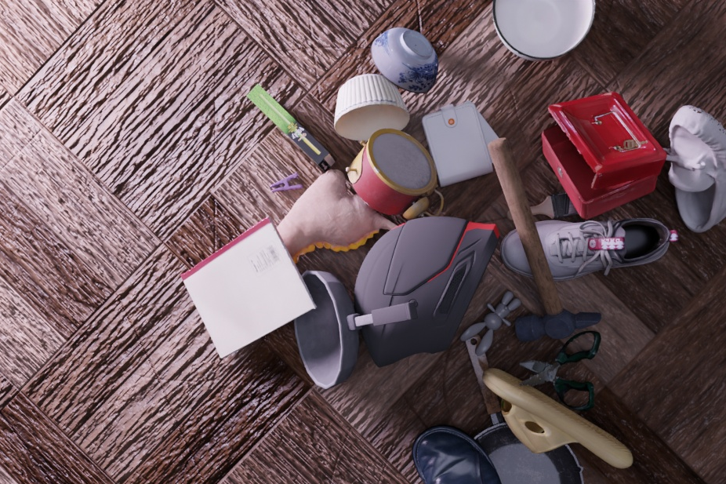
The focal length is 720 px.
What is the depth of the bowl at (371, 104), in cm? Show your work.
Edge pixels: (333, 115), (409, 115)
Real size across the view ≈ 11.5 cm
Size in pixels = 409 - 333 = 76 px
Distance = focal length * real size / size in pixels = 720 * 11.5 / 76 = 108.9 cm
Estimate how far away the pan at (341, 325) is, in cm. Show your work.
Edge pixels: (296, 318), (416, 317)
Real size across the view ≈ 16.6 cm
Size in pixels = sqrt((416 - 296)^2 + (318 - 317)^2) = 120 px
Distance = focal length * real size / size in pixels = 720 * 16.6 / 120 = 99.6 cm
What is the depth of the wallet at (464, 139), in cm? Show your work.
Edge pixels: (450, 104), (471, 178)
Real size across the view ≈ 12.0 cm
Size in pixels = sqrt((471 - 450)^2 + (178 - 104)^2) = 77 px
Distance = focal length * real size / size in pixels = 720 * 12.0 / 77 = 112.2 cm
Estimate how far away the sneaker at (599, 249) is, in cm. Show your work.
Edge pixels: (501, 244), (676, 241)
Real size across the view ≈ 26.2 cm
Size in pixels = sqrt((676 - 501)^2 + (244 - 241)^2) = 175 px
Distance = focal length * real size / size in pixels = 720 * 26.2 / 175 = 107.8 cm
